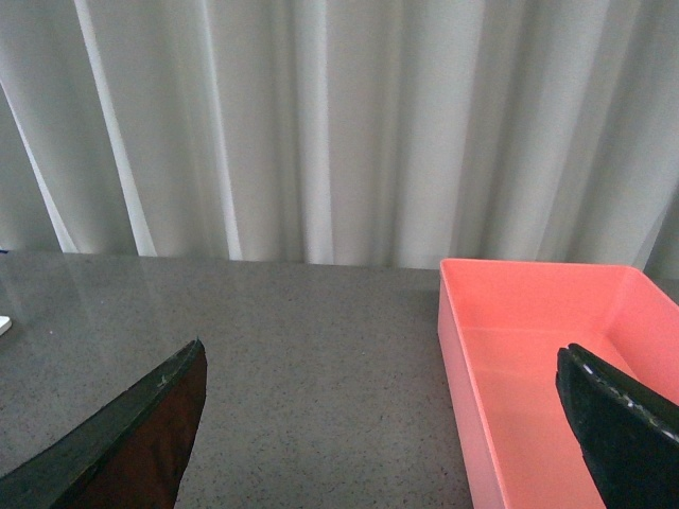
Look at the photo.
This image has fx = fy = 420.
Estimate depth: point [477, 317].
approx. 0.575 m
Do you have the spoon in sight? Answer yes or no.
no
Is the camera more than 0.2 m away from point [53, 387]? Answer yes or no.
yes
